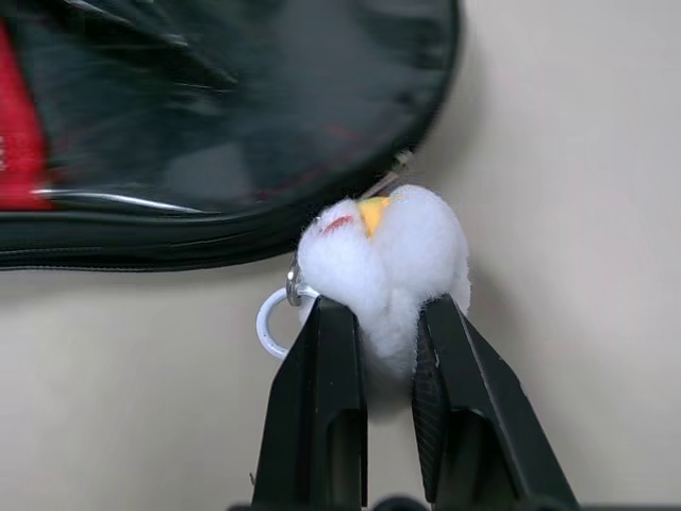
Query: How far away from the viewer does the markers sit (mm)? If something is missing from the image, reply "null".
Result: null
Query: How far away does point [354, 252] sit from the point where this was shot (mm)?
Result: 79
